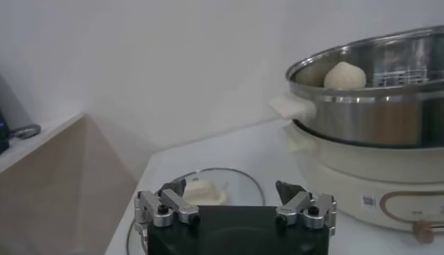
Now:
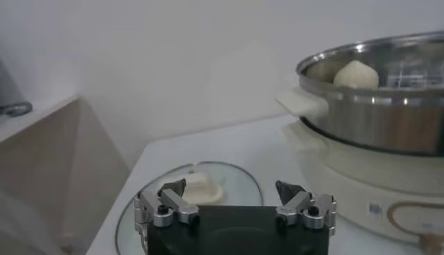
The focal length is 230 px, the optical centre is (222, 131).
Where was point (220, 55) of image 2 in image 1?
[216, 65]
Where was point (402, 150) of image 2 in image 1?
[386, 144]
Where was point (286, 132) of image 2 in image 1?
[281, 135]
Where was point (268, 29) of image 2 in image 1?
[260, 37]
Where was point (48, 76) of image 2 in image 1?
[54, 97]
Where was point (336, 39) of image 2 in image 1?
[325, 42]
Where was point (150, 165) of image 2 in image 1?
[155, 176]
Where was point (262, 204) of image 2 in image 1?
[263, 205]
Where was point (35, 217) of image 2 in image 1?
[46, 234]
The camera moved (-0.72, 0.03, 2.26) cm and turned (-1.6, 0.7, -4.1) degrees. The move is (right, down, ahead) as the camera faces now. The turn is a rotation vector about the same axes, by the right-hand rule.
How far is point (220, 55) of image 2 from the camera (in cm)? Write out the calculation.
Match in image 1: (216, 65)
Lens distortion: small
With the camera's turn undone = (216, 65) rotated by (1.6, -0.7, 4.1) degrees = (218, 58)
Shift in y = 58 - 55 = 3 px, too small to triangulate
Depth by eye ~ 63.6 cm
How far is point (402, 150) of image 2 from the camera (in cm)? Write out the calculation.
Match in image 1: (386, 144)
Lens distortion: small
With the camera's turn undone = (386, 144) rotated by (1.6, -0.7, 4.1) degrees = (380, 149)
Shift in x = 380 - 402 = -22 px
Pixels from centre = 380 - 222 = 158 px
Depth = (focal length * move right - pixels from centre * move ahead) / shift = (230 * (-0.72) - 158 * 2.26) / (-22) = (-165.6 - 357.08) / (-22) = -522.68 / (-22) = 23.8 cm
